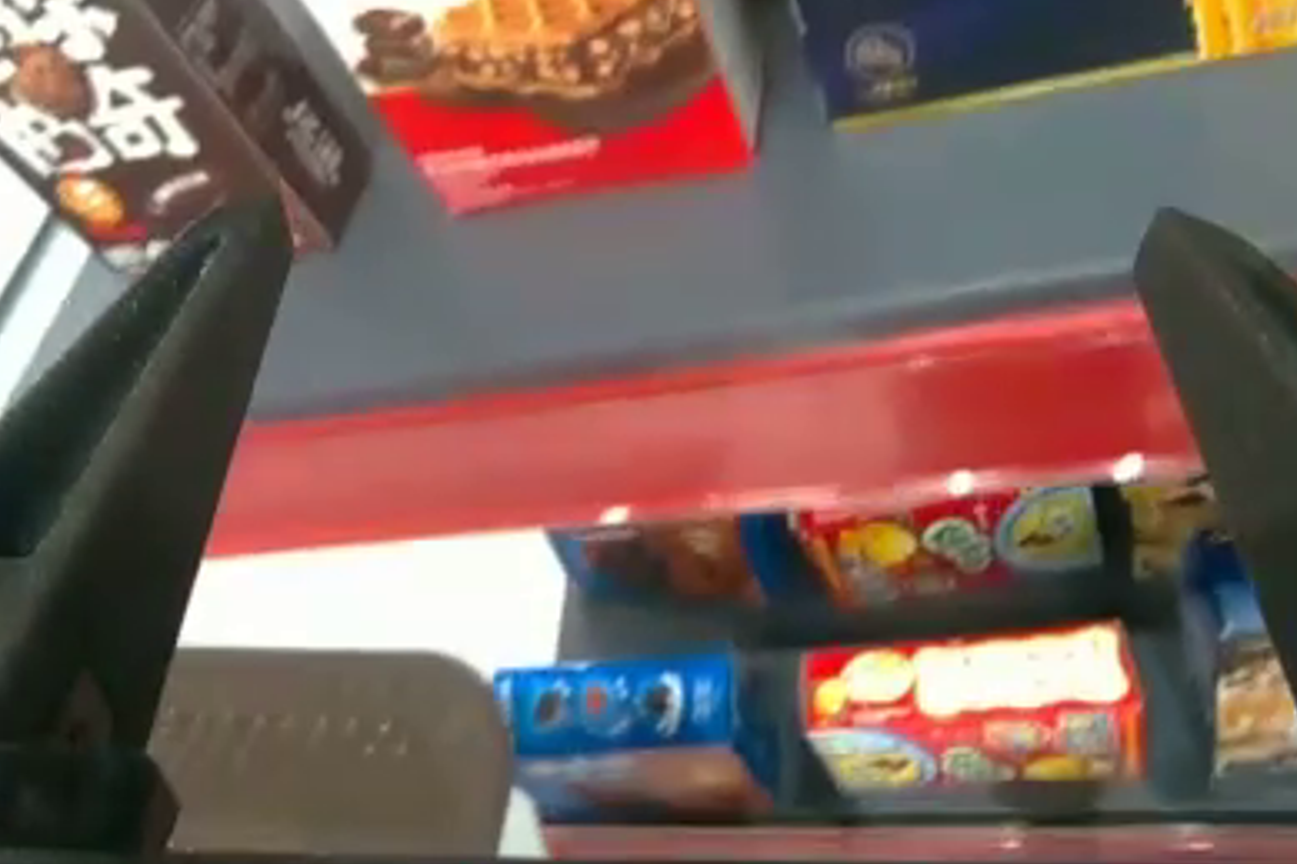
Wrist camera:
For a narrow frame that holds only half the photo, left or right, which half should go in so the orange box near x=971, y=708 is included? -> right
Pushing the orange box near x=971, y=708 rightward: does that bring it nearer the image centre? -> no
